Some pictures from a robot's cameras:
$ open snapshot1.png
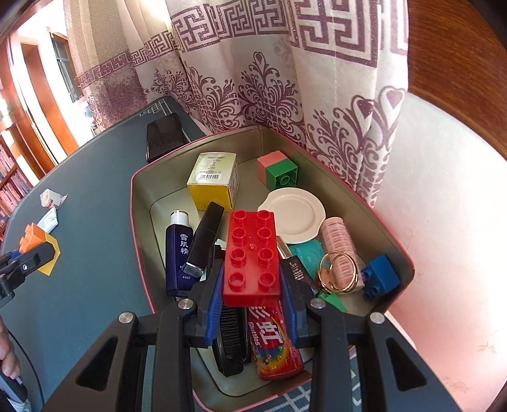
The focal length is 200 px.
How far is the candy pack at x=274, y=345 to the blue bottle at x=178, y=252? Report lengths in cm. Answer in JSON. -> {"answer_cm": 11.2}
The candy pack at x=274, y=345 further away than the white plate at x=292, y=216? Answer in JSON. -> {"answer": false}
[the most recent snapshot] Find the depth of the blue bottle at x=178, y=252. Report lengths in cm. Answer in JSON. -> {"answer_cm": 17.0}
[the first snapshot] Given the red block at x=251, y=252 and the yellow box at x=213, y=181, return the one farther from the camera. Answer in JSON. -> {"answer": "yellow box"}
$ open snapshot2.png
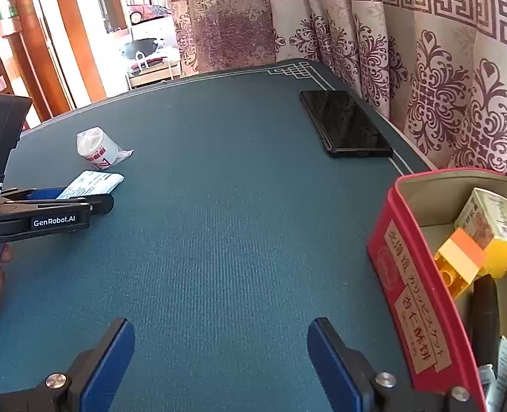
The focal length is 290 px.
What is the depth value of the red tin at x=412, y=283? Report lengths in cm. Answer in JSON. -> {"answer_cm": 13.9}
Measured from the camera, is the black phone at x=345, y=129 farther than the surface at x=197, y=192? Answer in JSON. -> {"answer": true}
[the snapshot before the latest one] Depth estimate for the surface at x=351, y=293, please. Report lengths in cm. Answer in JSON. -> {"answer_cm": 15.6}
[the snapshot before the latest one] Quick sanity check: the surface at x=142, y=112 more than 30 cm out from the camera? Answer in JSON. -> {"answer": true}
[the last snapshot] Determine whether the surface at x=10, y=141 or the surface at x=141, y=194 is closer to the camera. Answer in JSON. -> {"answer": "surface at x=10, y=141"}
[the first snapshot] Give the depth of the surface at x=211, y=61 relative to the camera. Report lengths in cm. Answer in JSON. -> {"answer_cm": 16.8}
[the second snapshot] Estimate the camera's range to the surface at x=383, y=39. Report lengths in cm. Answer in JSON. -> {"answer_cm": 30.2}
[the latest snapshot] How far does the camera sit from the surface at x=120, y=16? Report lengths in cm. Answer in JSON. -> {"answer_cm": 330.4}
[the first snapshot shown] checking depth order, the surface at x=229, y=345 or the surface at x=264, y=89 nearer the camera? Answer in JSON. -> {"answer": "surface at x=229, y=345"}
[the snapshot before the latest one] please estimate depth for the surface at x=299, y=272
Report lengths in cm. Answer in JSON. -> {"answer_cm": 14.1}
